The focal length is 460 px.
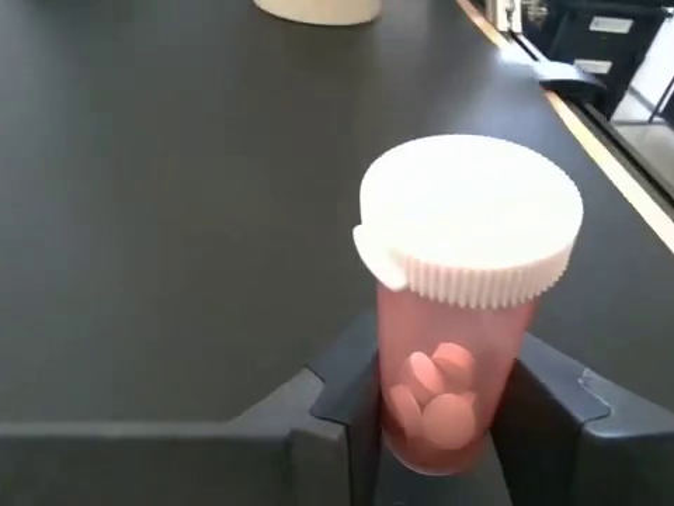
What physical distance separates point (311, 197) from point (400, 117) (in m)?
0.081

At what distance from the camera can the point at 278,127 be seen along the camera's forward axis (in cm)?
21.0

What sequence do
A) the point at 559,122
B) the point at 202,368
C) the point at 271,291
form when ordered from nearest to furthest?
1. the point at 202,368
2. the point at 271,291
3. the point at 559,122

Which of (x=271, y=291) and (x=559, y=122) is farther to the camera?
(x=559, y=122)

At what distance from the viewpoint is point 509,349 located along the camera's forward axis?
6.2 centimetres

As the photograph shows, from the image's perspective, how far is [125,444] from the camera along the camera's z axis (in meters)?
0.037

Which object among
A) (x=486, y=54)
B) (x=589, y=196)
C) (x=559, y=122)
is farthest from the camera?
(x=486, y=54)

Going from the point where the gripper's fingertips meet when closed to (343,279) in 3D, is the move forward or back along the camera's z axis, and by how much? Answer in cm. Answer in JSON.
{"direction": "forward", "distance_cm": 3.9}

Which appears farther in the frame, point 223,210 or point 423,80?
point 423,80

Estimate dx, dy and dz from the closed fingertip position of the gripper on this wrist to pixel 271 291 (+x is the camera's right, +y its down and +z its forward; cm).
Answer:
(-4.1, -0.8, 3.3)

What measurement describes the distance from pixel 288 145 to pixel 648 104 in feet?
8.489

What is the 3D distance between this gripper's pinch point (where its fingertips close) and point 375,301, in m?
0.034

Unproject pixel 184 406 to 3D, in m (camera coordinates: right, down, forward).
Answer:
(-0.036, 0.037, 0.113)

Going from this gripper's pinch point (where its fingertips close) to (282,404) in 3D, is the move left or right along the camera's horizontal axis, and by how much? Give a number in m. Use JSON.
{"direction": "left", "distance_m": 0.029}

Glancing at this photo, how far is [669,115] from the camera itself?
202.1 centimetres

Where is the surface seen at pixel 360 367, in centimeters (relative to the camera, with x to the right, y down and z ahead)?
(0.4, 1.9, 7.5)

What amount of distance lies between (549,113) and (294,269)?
0.182m

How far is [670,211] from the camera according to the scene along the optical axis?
0.600 feet

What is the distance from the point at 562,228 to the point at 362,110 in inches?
7.49

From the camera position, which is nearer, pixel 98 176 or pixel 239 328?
pixel 239 328

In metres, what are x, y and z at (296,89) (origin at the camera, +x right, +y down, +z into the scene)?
(-0.020, -0.084, 0.237)

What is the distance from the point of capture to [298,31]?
0.967 feet

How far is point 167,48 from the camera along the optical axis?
260 mm

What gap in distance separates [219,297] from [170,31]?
20.7cm

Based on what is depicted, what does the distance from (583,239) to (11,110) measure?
239 mm

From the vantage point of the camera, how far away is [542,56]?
0.991 feet

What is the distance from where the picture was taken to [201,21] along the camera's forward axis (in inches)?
11.46
